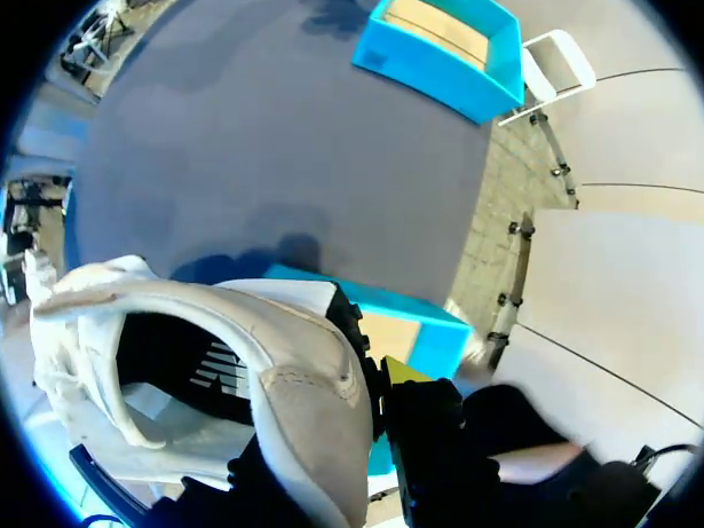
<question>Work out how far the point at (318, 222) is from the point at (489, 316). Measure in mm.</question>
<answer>1546 mm</answer>
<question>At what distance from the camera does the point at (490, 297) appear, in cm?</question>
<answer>144.4 cm</answer>
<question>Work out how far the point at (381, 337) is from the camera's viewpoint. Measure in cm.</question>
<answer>44.5 cm</answer>
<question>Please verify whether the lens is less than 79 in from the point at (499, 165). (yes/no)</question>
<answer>yes</answer>
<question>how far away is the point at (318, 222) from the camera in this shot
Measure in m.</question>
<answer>0.395 m</answer>
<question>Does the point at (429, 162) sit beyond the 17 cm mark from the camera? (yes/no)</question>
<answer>yes</answer>
